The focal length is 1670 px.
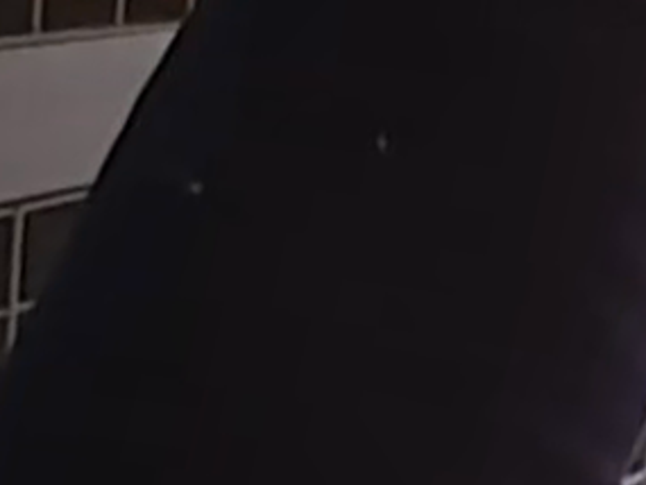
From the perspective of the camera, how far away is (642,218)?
0.745ft

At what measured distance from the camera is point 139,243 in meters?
0.235

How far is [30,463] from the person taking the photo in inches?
8.92

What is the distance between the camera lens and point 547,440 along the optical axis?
22.3 cm

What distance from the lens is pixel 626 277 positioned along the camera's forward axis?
0.746 ft

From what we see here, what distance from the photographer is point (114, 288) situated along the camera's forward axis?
233mm
